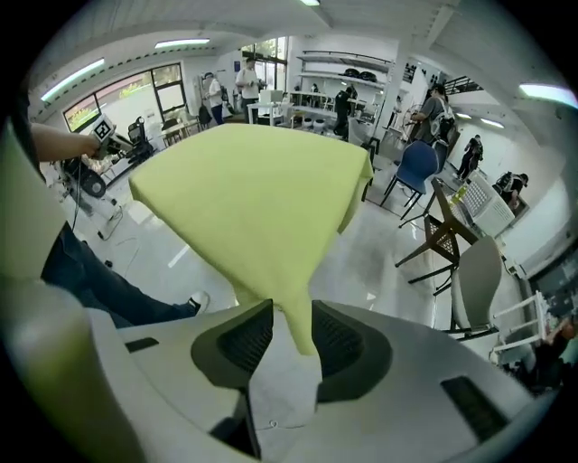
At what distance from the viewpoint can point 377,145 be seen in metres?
1.617

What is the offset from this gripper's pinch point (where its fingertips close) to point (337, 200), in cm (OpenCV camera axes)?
(11.7, -13.2, 20.8)

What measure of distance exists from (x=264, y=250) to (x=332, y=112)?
461.9cm

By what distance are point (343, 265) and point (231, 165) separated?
4.102ft

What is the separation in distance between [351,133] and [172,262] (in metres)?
2.544

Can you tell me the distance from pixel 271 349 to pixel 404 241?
1872 millimetres

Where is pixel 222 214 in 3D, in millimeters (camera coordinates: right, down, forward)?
(-142, -39, 267)

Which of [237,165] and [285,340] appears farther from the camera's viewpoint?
[285,340]

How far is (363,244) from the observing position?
4.699 ft

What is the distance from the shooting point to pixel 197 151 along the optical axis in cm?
47.5

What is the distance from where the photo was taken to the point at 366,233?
1.525m

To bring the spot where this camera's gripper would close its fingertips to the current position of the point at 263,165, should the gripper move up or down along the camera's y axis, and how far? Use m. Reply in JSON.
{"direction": "up", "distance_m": 0.262}

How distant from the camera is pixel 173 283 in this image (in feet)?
3.414

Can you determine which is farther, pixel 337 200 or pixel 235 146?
pixel 235 146

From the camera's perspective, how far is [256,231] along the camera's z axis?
0.247 meters

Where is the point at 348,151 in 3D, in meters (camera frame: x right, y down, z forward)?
(0.237, -0.342, 0.501)

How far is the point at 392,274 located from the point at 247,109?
4527 millimetres

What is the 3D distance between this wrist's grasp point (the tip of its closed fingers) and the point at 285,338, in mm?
1089

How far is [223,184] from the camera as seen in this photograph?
0.330m

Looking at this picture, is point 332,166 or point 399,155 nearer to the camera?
point 332,166

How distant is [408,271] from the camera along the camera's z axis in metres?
1.235

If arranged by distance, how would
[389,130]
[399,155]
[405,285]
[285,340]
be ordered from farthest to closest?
[399,155] > [389,130] > [405,285] > [285,340]

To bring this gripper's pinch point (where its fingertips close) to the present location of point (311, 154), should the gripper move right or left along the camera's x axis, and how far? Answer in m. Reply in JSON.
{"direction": "right", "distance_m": 0.079}

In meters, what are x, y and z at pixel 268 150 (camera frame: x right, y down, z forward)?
(-0.083, -0.305, 0.459)

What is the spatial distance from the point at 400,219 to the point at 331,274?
143.5 centimetres

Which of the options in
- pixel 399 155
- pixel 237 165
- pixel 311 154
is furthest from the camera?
pixel 399 155

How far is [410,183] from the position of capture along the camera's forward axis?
54.29 inches
